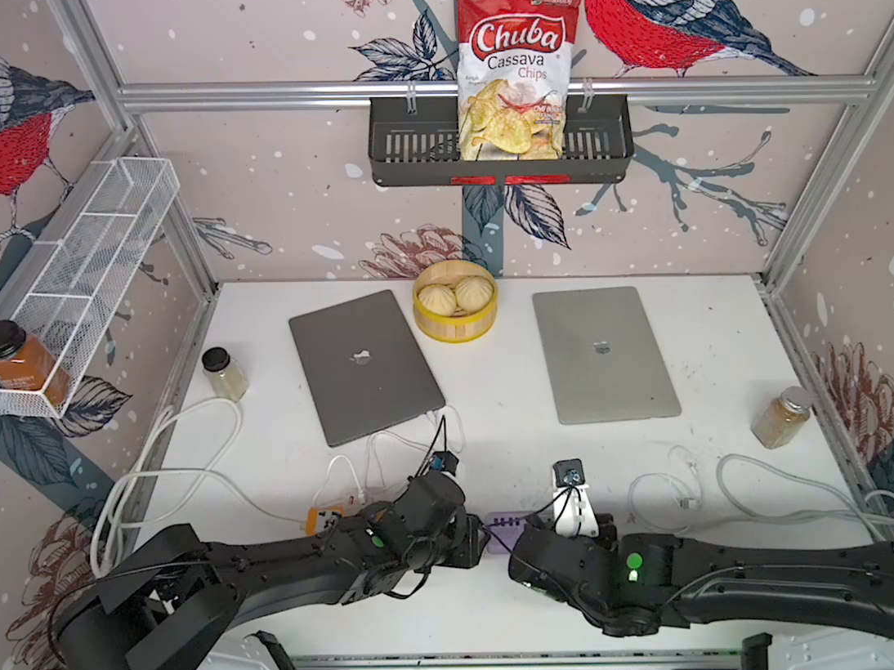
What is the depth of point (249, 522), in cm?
91.0
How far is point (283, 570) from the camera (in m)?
0.521
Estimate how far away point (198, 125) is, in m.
1.005
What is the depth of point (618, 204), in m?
1.175
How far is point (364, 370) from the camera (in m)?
1.087
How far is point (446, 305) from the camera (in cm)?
111.5
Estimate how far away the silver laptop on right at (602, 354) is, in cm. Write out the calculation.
Physical size ≈ 21.6 cm
Endpoints: (547, 365), (657, 343)
Size in pixels = √((657 - 547)² + (365 - 343)²) = 112 px
Focal length ≈ 590 px
Distance = focal length × physical size / size in pixels = 590 × 21.6 / 112 = 113.8 cm
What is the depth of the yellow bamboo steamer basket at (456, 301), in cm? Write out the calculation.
Physical size ≈ 16.3 cm
Endpoints: (413, 301), (499, 301)
Size in pixels = 499 - 413 = 86 px
Distance = focal length × physical size / size in pixels = 590 × 16.3 / 86 = 111.8 cm
